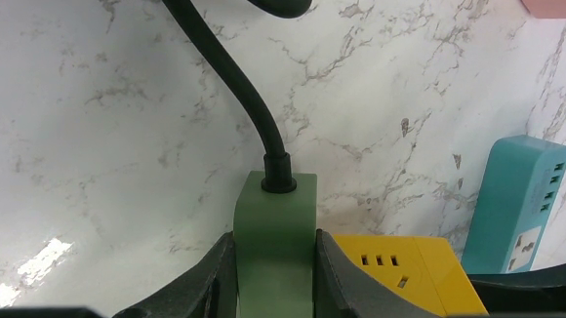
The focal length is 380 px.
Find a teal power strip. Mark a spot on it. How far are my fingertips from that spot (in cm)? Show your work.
Where the fingertips would meet: at (276, 242), depth ≈ 14.9 cm
Teal power strip: at (525, 169), depth ≈ 24.8 cm
Forward = object depth − fingertip depth = 24.8 − 14.9 = 9.9 cm
Right of the fingertips ≈ 16.2 cm
Down from the fingertips ≈ -3.5 cm
Straight-line distance = √(forward² + right² + down²) = √(9.9² + 16.2² + (-3.5)²) = 19.3 cm
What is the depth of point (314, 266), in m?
0.137
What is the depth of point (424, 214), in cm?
25.1
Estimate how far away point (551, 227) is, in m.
0.378
